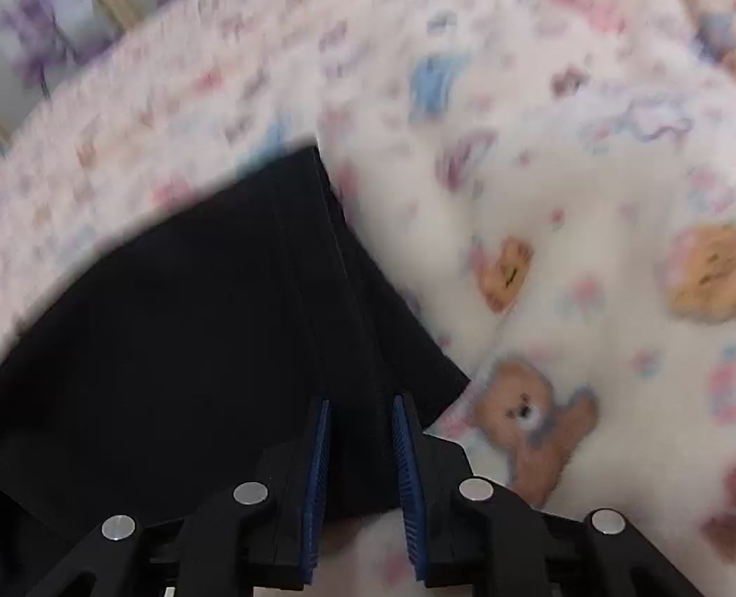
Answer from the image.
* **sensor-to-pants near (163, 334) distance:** 16 centimetres
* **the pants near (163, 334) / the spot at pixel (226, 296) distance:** 3 centimetres
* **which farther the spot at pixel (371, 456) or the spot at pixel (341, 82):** The spot at pixel (341, 82)
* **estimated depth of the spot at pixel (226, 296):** 16 centimetres
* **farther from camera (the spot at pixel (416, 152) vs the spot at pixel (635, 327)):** The spot at pixel (416, 152)
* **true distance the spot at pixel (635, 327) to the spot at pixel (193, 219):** 17 centimetres
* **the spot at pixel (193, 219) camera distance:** 18 centimetres
